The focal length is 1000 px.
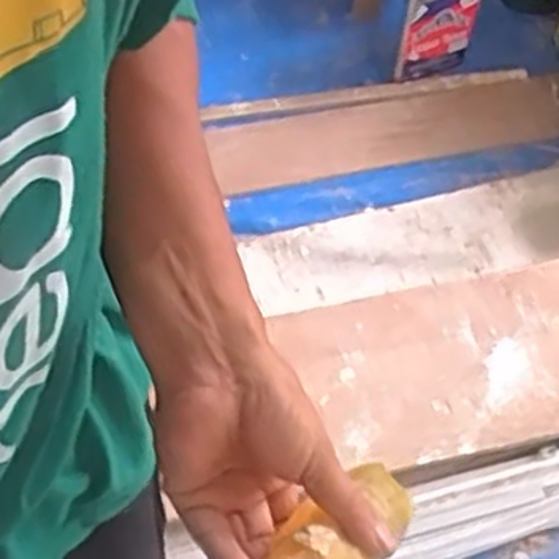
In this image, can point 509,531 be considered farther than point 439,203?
No

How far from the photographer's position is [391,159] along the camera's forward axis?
189.0 cm

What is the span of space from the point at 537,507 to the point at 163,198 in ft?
3.839

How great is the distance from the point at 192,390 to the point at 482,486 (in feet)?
3.693

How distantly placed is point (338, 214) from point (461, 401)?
0.388 m

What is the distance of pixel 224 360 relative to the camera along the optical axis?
465 millimetres

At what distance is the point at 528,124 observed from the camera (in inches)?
74.98

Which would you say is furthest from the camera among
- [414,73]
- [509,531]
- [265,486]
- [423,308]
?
[414,73]

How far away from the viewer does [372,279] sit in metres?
1.670

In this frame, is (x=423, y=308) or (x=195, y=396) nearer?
(x=195, y=396)

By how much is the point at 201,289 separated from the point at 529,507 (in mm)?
1150

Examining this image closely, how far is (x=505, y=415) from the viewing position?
1526 mm

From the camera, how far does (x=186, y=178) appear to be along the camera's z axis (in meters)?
0.478

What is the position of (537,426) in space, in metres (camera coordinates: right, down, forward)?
(0.389, 0.222, 1.501)

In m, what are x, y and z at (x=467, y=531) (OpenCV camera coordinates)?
(0.280, 0.373, 1.486)

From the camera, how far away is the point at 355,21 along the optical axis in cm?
194.1

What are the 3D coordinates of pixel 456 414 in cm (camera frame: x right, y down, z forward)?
(27.5, 20.8, 154.4)

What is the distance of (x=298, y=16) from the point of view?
6.464 ft

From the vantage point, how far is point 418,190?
1.809m

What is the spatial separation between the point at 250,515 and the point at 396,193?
137.5 cm

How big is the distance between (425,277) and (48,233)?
1.341 meters

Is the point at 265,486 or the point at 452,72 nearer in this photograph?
the point at 265,486

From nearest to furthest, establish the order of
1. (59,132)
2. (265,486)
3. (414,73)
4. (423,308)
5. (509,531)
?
(59,132)
(265,486)
(509,531)
(423,308)
(414,73)
